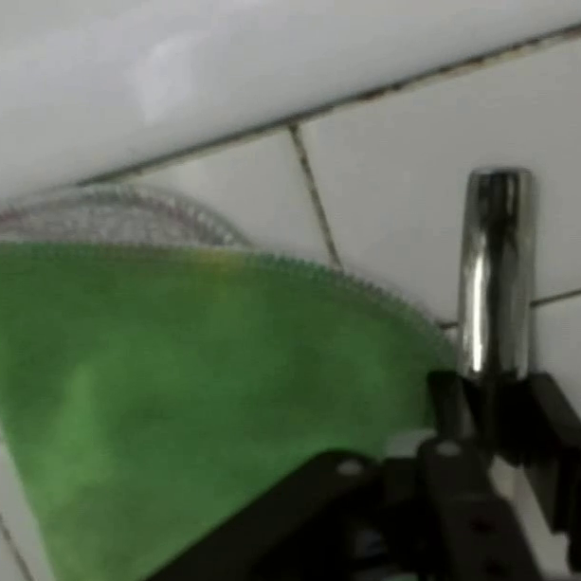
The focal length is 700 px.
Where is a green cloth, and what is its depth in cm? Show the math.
Location: (185, 379)
Endpoints: (2, 428), (395, 294)
Size in the image = √((395 − 2)² + (428 − 294)²) = 415 px
Physical size ≈ 9.7 cm
Depth = focal length × physical size ÷ size in the image = 700 × 9.7 ÷ 415 = 16.4 cm
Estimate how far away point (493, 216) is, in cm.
15.4
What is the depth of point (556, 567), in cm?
18.4
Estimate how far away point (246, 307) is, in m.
0.16
